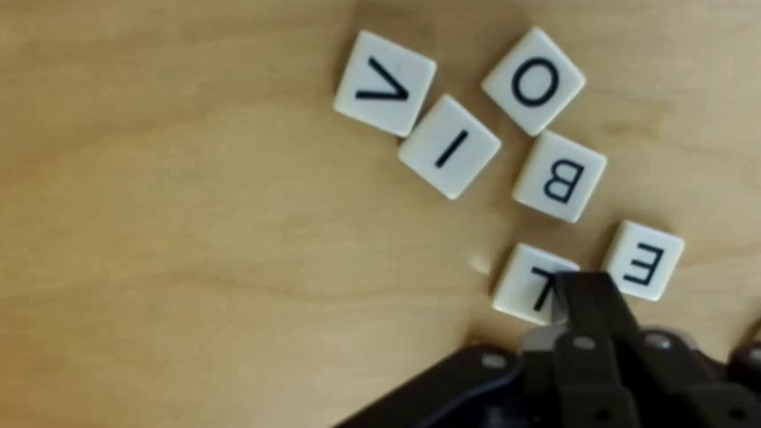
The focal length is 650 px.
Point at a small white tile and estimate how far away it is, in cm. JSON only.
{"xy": [534, 80], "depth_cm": 15.0}
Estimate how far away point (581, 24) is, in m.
0.152
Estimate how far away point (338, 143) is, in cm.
15.2
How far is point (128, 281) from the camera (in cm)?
15.4
